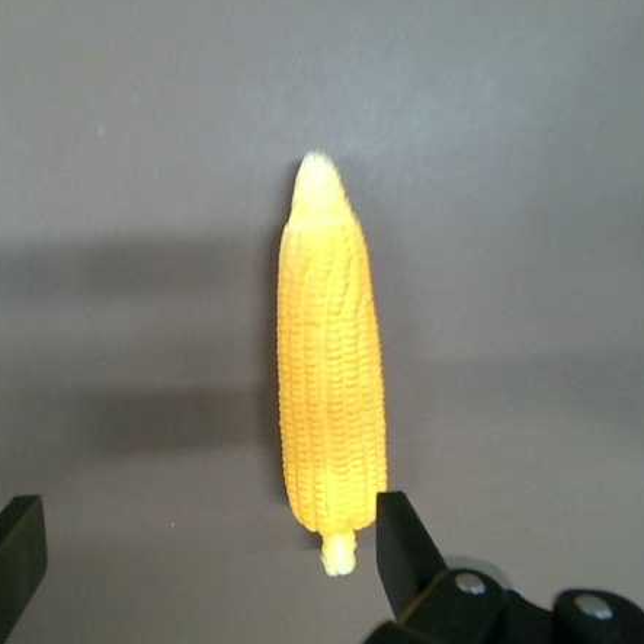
The sideways correction needed to align the end effector with the corn near (330,368) is 2 inches right.
In the camera picture, the vertical way to aim at the corn near (330,368) is up.
For the fingertips to be even with the corn near (330,368), the arm must advance 3 inches.
